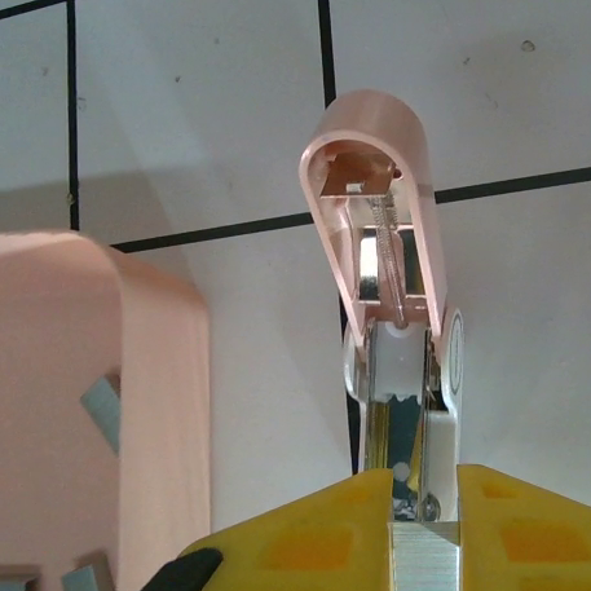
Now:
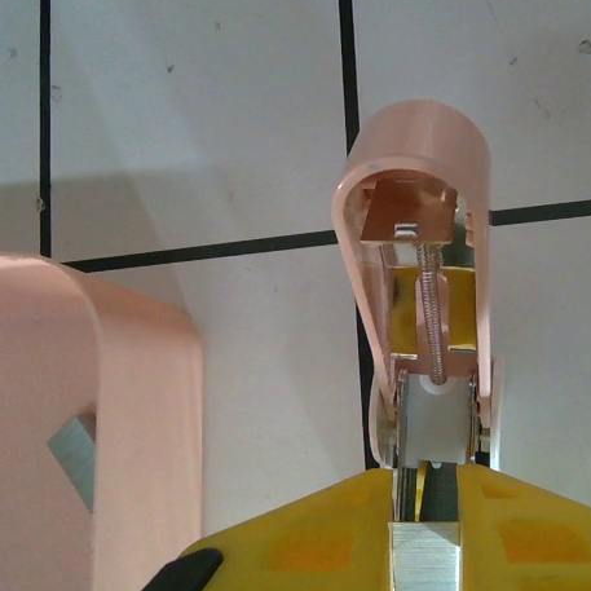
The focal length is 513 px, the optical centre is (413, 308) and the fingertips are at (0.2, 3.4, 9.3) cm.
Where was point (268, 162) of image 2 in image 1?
[261, 156]
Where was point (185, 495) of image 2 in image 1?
[196, 437]
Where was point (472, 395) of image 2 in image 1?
[428, 336]
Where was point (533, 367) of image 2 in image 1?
[487, 321]
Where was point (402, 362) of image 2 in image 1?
[370, 311]
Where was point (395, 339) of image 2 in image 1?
[359, 289]
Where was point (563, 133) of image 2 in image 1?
[509, 120]
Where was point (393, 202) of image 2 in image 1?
[349, 170]
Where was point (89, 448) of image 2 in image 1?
[115, 403]
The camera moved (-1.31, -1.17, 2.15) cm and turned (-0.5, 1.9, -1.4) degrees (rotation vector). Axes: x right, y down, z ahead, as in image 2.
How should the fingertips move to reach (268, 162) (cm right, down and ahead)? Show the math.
Match in image 1: (261, 156)
Lens distortion: small
With the camera's turn undone = (261, 156) rotated by (0.5, -1.9, 1.4) degrees = (246, 146)
Parallax in x = 246 - 268 = -22 px
Pixels from centre = 246 - 413 = -167 px
Depth = (focal length × move right - pixels from centre × move ahead) / parallax = (513 × (-1.31) - (-167) × 2.15) / (-22) = (-672.03 - (-359.05)) / (-22) = -312.98 / (-22) = 14.2 cm
Right of the camera = (x - centre x) × depth / focal length = (268 - 413) × 14.2 / 513 = -4.0 cm
Down from the camera = (y - centre y) × depth / focal length = (162 - 308) × 14.2 / 513 = -4.0 cm
From the fingertips = (right, down, depth) - fingertips = (-4.0, -4.0, 14.2) - (0.2, 3.4, 9.3) = (-4.2, -7.4, 4.9) cm
Would the fingertips close on that exact spot? no
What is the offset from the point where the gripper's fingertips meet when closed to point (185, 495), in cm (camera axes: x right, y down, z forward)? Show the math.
Match in image 1: (196, 437)
Lens distortion: small
With the camera's turn undone = (196, 437) rotated by (0.5, -1.9, 1.4) degrees = (173, 429)
Parallax in y = 429 - 495 = -66 px
Pixels from centre = 429 - 308 = 121 px
Depth = (focal length × move down - pixels from centre × move ahead) / parallax = (513 × (-1.17) - 121 × 2.15) / (-66) = (-600.21 - 260.15) / (-66) = -860.36 / (-66) = 13.0 cm
Right of the camera = (x - centre x) × depth / focal length = (185 - 413) × 13.0 / 513 = -5.8 cm
Down from the camera = (y - centre y) × depth / focal length = (495 - 308) × 13.0 / 513 = 4.7 cm
From the fingertips = (right, down, depth) - fingertips = (-5.8, 4.7, 13.0) - (0.2, 3.4, 9.3) = (-6.0, 1.3, 3.7) cm
Would the fingertips close on that exact spot? no
